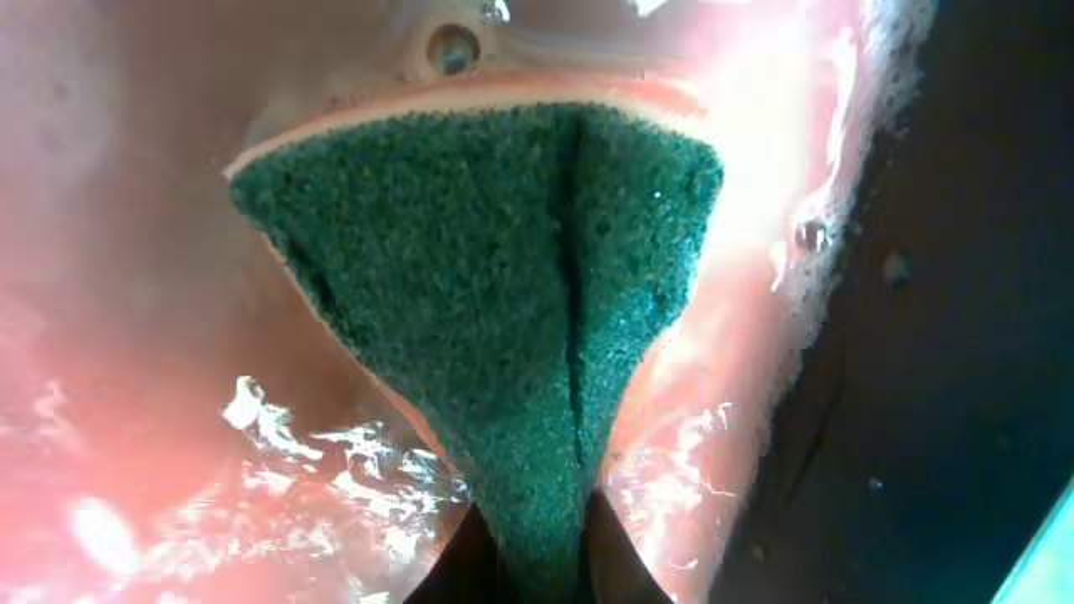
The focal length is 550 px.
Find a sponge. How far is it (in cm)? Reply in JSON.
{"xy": [482, 229], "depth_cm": 6.1}
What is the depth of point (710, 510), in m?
0.105
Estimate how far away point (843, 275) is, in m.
0.088
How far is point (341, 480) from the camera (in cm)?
9.6
